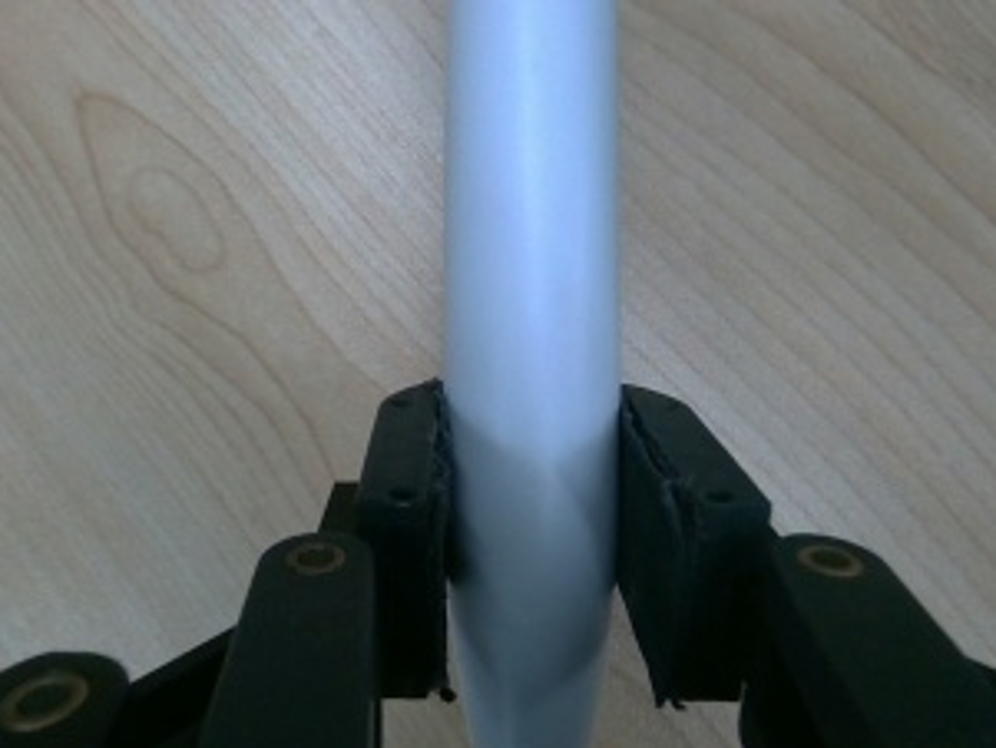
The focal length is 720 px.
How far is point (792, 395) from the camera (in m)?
0.136
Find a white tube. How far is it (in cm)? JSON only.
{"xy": [531, 74], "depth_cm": 8.6}
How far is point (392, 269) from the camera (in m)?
0.139
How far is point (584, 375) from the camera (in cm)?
8.9
